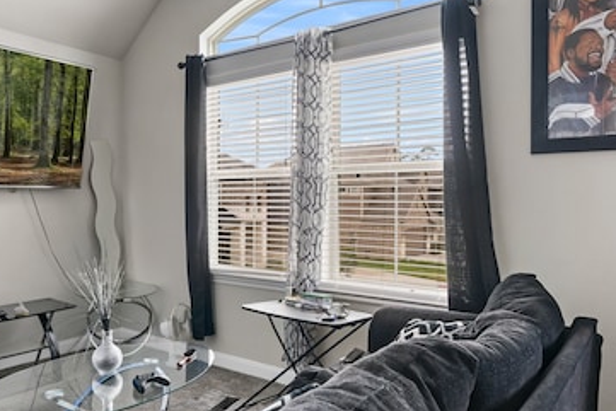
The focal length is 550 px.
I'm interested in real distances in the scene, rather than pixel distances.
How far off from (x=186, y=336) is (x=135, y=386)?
1924mm

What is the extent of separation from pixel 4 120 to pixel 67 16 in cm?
100

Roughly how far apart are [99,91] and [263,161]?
5.43 ft

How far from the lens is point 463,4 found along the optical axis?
3.00 m

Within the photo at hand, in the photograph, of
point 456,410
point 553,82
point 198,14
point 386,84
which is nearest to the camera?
point 456,410

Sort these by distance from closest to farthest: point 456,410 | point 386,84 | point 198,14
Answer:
point 456,410 < point 386,84 < point 198,14

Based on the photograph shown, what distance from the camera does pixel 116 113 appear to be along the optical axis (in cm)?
459

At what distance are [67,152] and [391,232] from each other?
2.47 m

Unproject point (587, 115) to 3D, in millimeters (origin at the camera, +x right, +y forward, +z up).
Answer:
(1257, 2763, 415)

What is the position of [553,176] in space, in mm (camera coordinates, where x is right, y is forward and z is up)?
(1154, 2865, 139)

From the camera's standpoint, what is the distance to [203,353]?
267cm

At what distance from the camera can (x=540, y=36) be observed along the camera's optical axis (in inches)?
113

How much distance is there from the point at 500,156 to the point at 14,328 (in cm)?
347

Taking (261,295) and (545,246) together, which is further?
(261,295)

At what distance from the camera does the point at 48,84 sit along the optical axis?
3725 millimetres

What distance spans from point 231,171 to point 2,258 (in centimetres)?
183

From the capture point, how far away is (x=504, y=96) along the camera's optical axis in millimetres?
2984

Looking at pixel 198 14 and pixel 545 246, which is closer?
pixel 545 246

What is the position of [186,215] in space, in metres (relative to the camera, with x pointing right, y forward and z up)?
(-0.92, 4.03, -0.08)

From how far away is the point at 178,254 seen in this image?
4.25m

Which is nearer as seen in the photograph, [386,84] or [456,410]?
[456,410]

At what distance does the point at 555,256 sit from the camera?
113 inches

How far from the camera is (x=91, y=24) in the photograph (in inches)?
163
